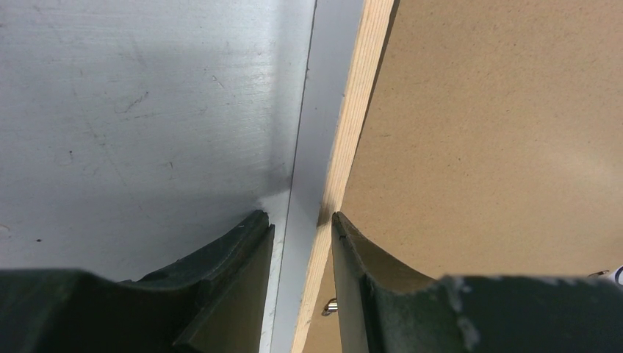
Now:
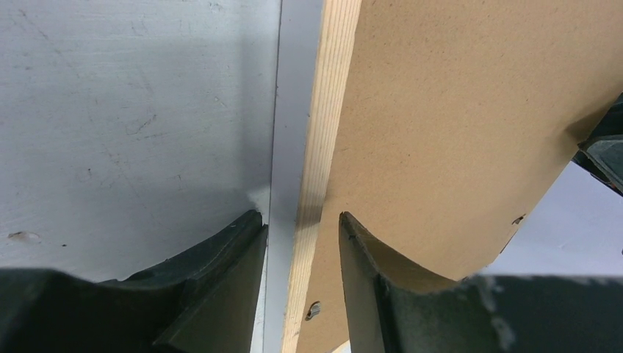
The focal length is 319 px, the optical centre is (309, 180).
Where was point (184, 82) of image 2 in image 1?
[180, 57]
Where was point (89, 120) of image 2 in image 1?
[72, 93]
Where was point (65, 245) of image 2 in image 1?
[39, 240]
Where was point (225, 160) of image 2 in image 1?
[220, 148]
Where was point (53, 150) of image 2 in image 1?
[29, 127]
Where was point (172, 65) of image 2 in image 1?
[167, 36]
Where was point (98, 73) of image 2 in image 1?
[84, 38]
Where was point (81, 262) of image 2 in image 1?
[59, 260]
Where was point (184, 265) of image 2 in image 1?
on the gripper
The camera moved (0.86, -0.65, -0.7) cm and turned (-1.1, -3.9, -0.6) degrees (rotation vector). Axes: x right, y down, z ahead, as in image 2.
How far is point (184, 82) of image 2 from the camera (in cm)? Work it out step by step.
Match in image 1: (180, 57)
Lens distortion: small
Corrected for the turn = (180, 57) rotated by (1.1, 3.9, 0.6) degrees = (205, 52)
Parallax in y = 52 - 82 = -30 px
Pixels from centre = 52 - 180 = -128 px
Depth = (focal length * move down - pixels from centre * move ahead) / parallax = (319 * (-0.65) - (-128) * (-0.7)) / (-30) = (-207.35 - 89.6) / (-30) = -296.95 / (-30) = 9.9 cm
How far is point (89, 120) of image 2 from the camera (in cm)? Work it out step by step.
Match in image 1: (72, 93)
Lens distortion: small
Corrected for the turn = (72, 93) rotated by (1.1, 3.9, 0.6) degrees = (104, 88)
Parallax in y = 88 - 120 = -32 px
Pixels from centre = 88 - 180 = -92 px
Depth = (focal length * move down - pixels from centre * move ahead) / parallax = (319 * (-0.65) - (-92) * (-0.7)) / (-32) = (-207.35 - 64.4) / (-32) = -271.75 / (-32) = 8.5 cm
